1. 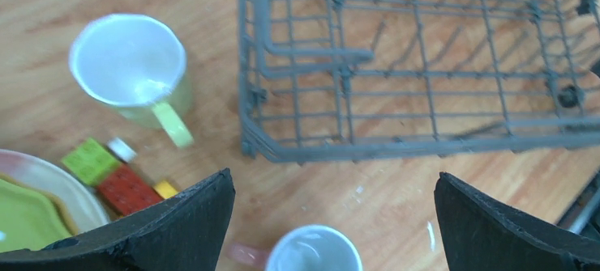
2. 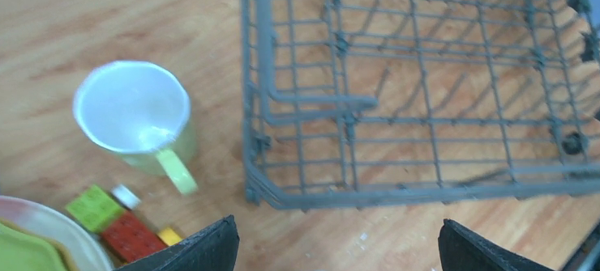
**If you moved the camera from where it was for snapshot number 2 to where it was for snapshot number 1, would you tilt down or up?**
Down.

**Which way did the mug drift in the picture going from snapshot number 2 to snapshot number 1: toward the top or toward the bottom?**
Toward the top.

